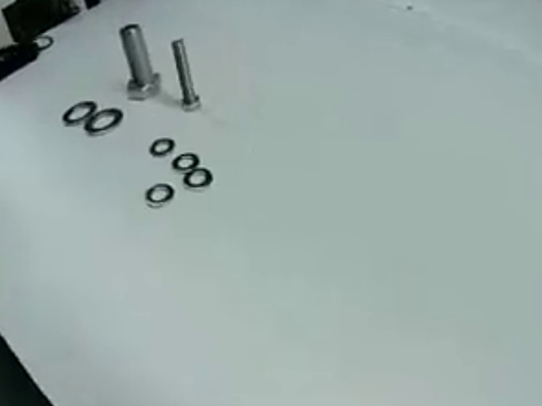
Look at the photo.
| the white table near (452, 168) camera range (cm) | 25.4 |
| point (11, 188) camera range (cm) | 26.4 |
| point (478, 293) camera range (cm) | 18.7 |
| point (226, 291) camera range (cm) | 19.4 |
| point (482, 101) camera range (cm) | 31.7 |
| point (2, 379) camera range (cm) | 16.1 |
